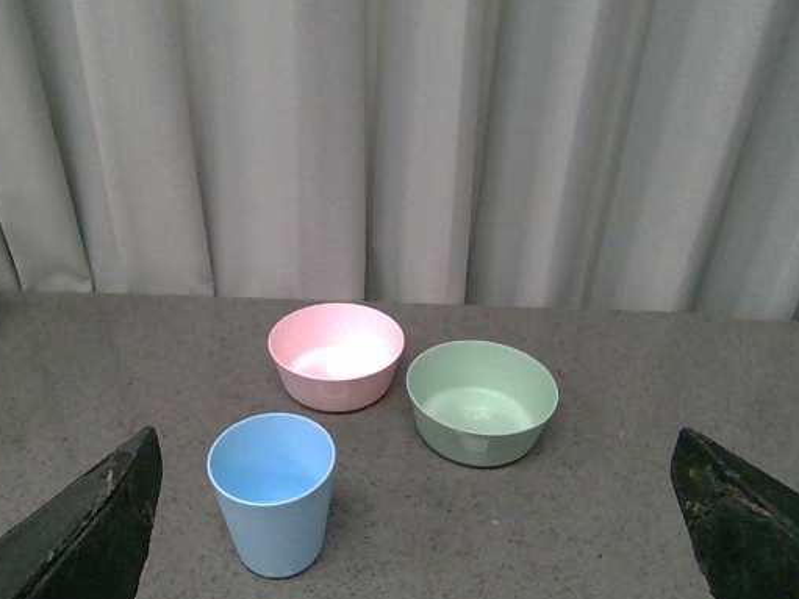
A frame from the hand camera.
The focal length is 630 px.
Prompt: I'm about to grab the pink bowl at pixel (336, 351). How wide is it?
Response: 112 mm

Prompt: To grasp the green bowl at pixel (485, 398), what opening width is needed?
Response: 113 mm

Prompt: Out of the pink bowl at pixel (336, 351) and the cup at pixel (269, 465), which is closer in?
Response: The cup

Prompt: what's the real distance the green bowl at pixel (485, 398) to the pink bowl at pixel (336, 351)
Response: 151 mm

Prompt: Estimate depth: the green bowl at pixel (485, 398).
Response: 545 mm

